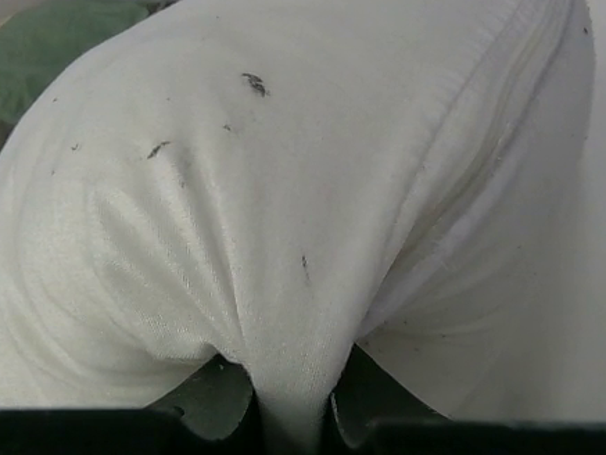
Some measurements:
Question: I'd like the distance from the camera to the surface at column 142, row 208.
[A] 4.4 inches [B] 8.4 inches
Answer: [A]

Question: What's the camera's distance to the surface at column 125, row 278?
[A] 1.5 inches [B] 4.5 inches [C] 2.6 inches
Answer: [B]

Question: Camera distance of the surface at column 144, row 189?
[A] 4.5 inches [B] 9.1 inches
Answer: [A]

